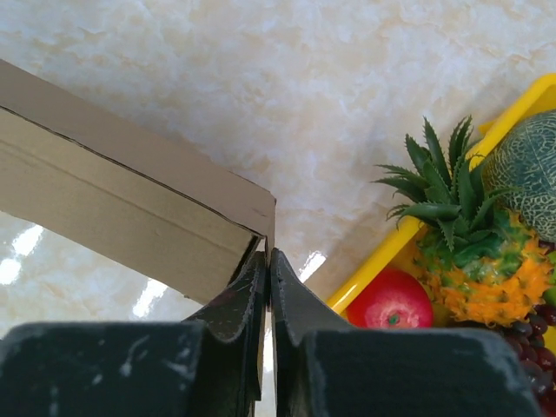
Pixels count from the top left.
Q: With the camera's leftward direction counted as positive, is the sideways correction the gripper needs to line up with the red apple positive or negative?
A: negative
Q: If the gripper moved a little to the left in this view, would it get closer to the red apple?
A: no
